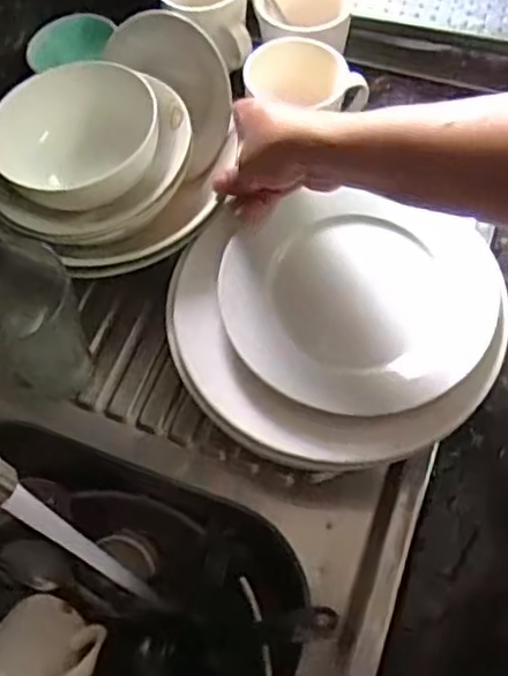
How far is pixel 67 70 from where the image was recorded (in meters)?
0.578

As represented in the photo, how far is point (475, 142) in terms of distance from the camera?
41.5 cm

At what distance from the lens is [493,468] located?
1.824ft

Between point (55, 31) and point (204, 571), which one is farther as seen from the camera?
point (55, 31)

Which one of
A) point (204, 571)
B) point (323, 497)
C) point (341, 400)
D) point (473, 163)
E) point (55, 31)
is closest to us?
point (473, 163)

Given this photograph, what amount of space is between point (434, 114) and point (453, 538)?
0.298 metres

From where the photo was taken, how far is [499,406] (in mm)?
573

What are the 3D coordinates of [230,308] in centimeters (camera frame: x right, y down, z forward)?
(-1.8, -2.3, 53.4)

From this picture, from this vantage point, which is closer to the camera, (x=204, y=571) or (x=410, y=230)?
(x=410, y=230)

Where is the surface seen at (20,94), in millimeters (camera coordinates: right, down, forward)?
(-189, -197, 570)

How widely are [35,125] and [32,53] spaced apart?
0.161 m

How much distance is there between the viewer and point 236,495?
56.2 cm

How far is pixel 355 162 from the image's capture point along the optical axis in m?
0.452

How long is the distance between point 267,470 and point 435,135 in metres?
0.282

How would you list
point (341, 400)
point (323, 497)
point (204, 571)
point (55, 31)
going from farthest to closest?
point (55, 31) → point (204, 571) → point (323, 497) → point (341, 400)

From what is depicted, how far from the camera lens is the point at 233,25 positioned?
0.649 metres

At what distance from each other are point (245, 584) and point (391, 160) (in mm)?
358

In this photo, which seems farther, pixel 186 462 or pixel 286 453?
pixel 186 462

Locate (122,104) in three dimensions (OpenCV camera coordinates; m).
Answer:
(-0.110, -0.196, 0.594)

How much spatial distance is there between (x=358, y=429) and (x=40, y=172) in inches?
12.74

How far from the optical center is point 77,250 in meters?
0.581

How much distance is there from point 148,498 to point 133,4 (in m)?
0.525

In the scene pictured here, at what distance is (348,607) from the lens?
51.9 centimetres
